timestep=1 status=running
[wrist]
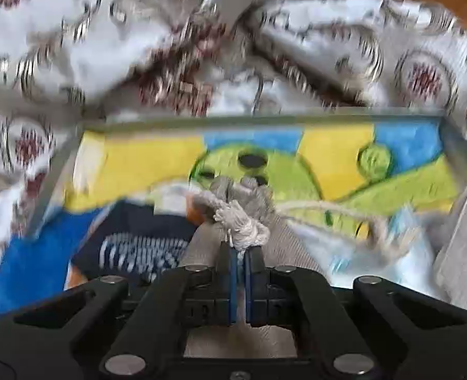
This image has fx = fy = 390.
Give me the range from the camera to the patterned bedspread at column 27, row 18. around 0.335 metres
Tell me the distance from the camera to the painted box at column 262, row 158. around 0.340 metres
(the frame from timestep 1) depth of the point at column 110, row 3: around 0.381 metres
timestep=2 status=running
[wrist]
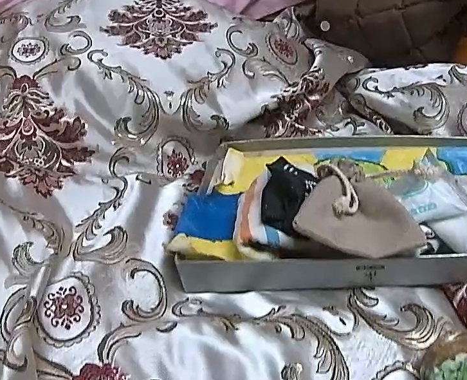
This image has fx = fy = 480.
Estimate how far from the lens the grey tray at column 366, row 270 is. around 0.396 metres
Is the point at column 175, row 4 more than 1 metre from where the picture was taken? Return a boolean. false
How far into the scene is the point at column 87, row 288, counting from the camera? around 0.406 metres
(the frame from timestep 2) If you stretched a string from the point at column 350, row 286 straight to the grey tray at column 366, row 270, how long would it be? around 0.024 metres
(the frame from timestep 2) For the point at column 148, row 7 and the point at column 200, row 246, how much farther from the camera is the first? around 0.327 metres
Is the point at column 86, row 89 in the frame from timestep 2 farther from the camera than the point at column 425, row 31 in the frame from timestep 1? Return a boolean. true
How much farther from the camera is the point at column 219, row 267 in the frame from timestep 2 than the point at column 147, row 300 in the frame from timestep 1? 0.327 metres
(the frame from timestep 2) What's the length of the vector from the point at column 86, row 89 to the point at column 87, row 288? around 0.311 metres
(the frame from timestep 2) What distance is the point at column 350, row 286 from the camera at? around 0.410 metres
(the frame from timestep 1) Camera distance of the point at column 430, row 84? around 0.360 metres
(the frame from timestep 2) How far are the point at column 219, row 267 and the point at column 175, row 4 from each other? around 0.537 metres
